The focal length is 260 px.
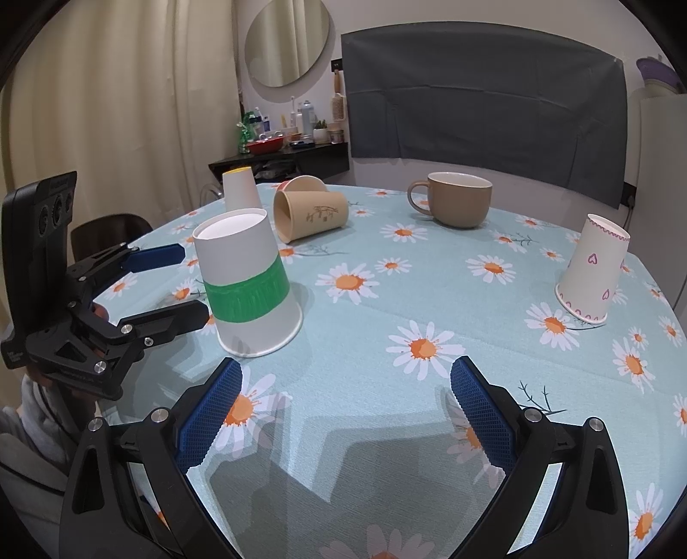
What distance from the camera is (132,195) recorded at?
87.5 centimetres

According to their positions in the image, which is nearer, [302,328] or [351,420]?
[351,420]

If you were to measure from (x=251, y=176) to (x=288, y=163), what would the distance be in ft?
2.30

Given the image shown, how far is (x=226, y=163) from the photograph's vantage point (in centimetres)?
109.5

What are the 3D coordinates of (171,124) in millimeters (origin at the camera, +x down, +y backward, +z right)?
(-774, -892, -819)

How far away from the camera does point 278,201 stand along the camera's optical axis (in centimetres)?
33.9

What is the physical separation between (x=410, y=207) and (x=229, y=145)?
1.23 meters

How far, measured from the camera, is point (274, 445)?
125mm

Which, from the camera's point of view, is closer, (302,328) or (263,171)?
(302,328)

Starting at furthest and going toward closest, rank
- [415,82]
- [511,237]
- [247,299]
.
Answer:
[415,82] → [511,237] → [247,299]

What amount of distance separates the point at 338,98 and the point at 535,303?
44.31 inches

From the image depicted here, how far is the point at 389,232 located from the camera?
346 millimetres

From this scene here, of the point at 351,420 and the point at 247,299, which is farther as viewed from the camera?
the point at 247,299

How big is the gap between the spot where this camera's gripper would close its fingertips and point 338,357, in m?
0.05

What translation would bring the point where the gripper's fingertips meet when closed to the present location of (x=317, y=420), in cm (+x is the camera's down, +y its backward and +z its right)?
(4.1, -0.9, -1.6)

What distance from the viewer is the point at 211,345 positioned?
0.628ft

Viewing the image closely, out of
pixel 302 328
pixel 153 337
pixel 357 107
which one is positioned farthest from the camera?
pixel 357 107

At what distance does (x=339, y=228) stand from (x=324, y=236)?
0.099 ft

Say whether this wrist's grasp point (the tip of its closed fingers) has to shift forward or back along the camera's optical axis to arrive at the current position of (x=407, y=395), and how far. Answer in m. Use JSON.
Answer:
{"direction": "forward", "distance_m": 0.019}

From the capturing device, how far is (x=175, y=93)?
823mm

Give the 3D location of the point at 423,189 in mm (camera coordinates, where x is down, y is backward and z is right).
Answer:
(-387, -978, 323)

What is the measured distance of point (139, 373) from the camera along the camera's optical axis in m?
0.16

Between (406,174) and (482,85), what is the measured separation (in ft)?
1.62

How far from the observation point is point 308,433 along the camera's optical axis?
5.18 inches

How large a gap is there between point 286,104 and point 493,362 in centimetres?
137.5

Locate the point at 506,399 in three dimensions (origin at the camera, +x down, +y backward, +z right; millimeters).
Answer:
(39, -73, 57)

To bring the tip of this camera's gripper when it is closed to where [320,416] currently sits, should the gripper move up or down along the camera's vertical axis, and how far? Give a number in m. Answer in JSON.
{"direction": "down", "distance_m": 0.039}
